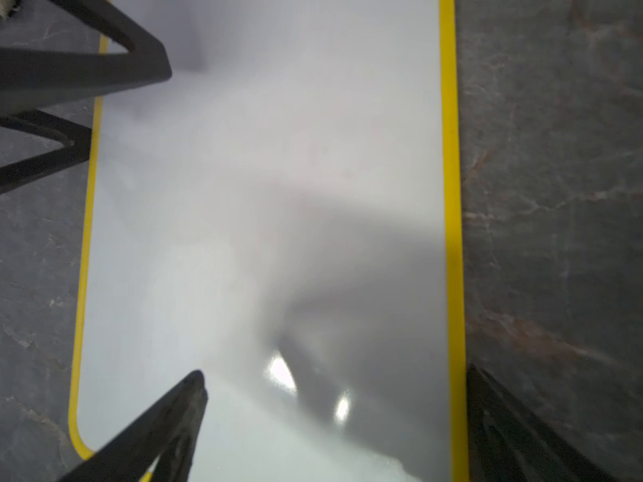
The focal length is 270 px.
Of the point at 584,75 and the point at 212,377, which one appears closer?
the point at 584,75

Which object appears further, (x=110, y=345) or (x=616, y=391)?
(x=110, y=345)

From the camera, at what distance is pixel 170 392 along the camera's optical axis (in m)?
0.086

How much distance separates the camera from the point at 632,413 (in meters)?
0.078

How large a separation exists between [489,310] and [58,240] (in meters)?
0.250

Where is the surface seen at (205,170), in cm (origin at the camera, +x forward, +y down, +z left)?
(14.1, -3.4, 5.9)

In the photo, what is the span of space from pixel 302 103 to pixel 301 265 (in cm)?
6.9

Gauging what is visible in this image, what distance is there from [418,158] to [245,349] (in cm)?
10.8

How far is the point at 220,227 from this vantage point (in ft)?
0.444

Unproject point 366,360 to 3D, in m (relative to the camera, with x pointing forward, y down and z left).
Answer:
(0.107, 0.044, -0.018)

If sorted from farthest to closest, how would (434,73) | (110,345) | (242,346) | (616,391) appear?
(110,345), (242,346), (434,73), (616,391)

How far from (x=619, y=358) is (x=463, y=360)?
4.4cm

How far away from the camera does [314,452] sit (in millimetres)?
113

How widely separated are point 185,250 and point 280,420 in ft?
0.291

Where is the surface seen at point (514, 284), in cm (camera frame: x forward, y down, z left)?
(9.1, 1.4, -6.7)

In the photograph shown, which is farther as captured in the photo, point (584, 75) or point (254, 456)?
point (254, 456)

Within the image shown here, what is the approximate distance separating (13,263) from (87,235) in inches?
3.24

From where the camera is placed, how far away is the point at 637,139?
0.082 metres

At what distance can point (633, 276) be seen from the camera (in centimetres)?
8.0

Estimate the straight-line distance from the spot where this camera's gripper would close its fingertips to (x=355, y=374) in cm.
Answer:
1.6

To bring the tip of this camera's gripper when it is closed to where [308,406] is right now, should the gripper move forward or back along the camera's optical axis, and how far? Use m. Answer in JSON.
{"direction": "forward", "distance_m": 0.019}

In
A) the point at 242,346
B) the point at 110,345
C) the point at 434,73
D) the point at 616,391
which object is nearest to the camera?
the point at 616,391

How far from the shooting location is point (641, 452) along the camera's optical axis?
77 millimetres

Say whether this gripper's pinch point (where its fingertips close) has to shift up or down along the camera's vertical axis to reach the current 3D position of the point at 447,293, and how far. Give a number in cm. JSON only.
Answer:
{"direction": "up", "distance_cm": 3.1}

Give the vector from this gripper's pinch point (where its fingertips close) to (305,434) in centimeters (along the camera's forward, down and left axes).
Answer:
(1.8, 2.6, 1.1)

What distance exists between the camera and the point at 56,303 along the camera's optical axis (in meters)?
0.181

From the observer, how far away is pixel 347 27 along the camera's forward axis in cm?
11.8
